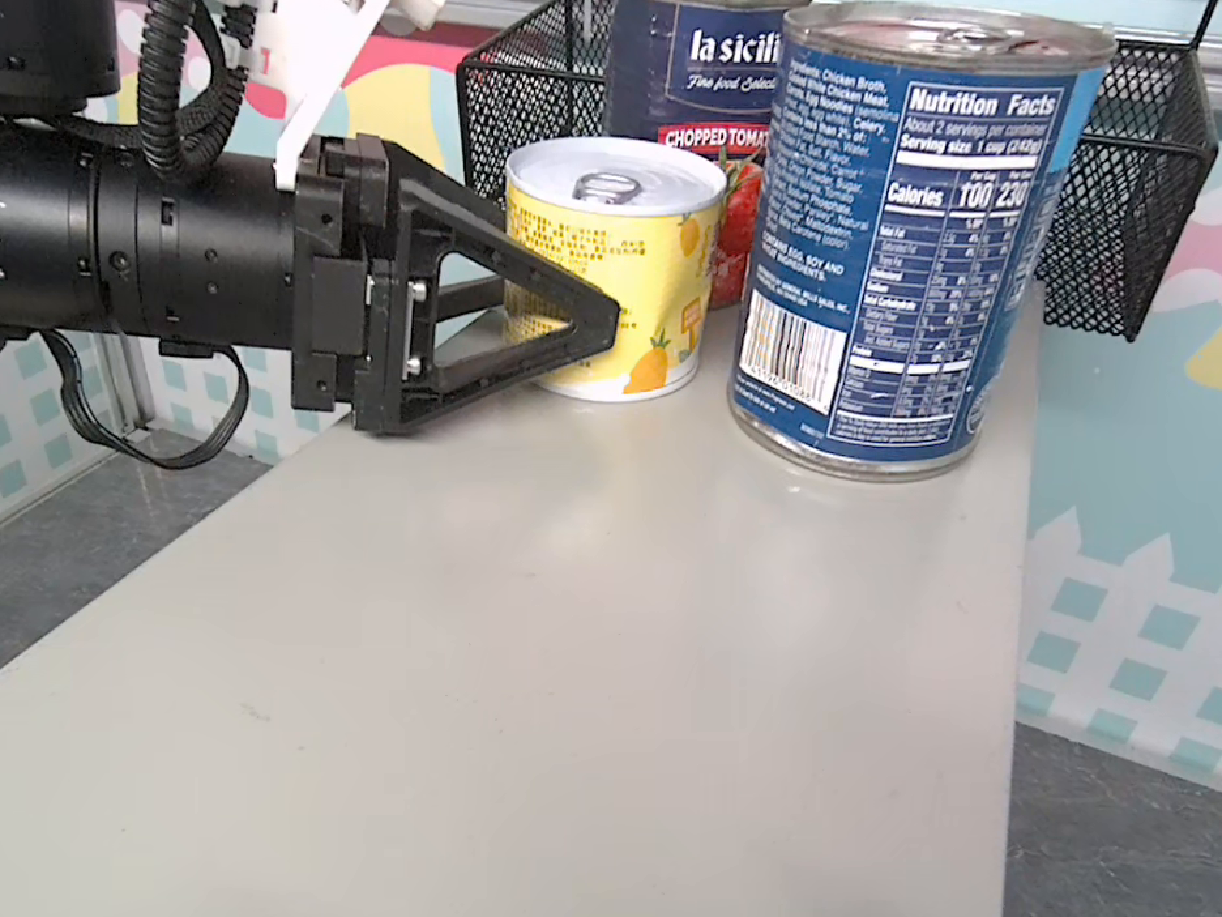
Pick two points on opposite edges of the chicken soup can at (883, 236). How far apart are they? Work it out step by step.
Real size: about 7.5 cm
Edges: (760, 218), (1035, 260)
Size in the image = sqrt((1035 - 760)^2 + (260 - 218)^2) = 278 px
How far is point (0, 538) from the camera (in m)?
0.804
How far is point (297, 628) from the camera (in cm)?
21.2
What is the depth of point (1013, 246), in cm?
23.5
